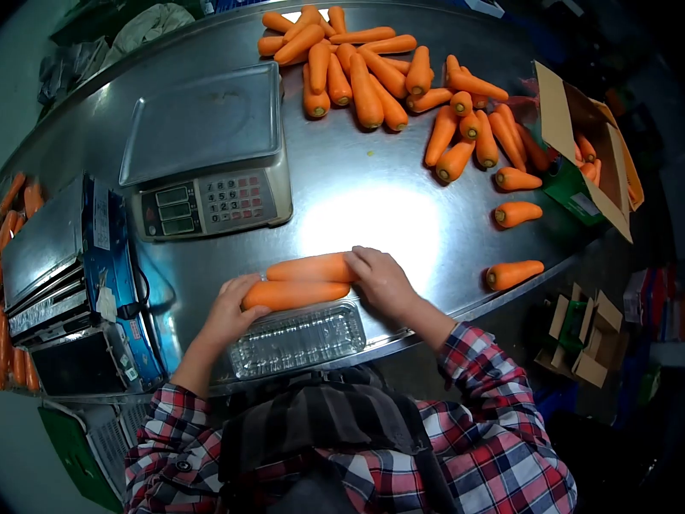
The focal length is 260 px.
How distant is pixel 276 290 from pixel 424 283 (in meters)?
0.29

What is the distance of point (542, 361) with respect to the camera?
106.5 centimetres

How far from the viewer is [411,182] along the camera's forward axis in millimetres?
532

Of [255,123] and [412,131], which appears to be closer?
[255,123]

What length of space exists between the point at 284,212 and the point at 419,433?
405mm

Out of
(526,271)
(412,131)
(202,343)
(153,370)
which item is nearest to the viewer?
(202,343)

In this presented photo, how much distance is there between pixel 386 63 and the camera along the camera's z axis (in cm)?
50.2

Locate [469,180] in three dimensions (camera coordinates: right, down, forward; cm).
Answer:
(29.8, -17.8, 54.9)

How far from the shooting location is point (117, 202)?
40.4 centimetres

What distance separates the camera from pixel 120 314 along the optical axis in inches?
14.10

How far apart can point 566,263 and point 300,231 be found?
0.69 meters

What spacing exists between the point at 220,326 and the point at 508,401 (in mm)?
401

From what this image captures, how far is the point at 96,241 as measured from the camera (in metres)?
0.32

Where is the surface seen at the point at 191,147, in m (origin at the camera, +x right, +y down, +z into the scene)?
(-0.271, -0.201, 0.392)

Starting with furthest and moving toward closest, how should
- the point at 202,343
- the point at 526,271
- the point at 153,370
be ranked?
the point at 526,271 → the point at 153,370 → the point at 202,343

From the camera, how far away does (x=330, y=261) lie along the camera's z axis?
44.9 centimetres

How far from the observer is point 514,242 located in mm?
577

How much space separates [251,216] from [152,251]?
0.840ft

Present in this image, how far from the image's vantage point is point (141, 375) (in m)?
0.34

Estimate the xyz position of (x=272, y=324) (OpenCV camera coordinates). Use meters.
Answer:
(-0.121, 0.119, 0.441)

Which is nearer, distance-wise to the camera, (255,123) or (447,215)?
(255,123)

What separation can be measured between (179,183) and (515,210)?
0.71 m

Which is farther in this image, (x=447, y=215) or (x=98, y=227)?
(x=447, y=215)
